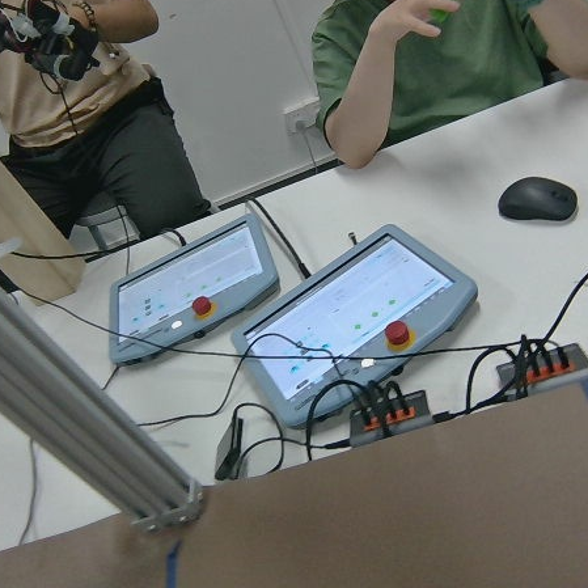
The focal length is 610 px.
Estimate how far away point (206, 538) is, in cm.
55.2
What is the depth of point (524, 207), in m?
0.838
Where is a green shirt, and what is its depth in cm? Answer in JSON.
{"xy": [479, 64], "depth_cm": 111.2}
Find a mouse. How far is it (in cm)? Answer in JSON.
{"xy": [532, 198], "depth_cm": 83.4}
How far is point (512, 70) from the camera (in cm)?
111.9
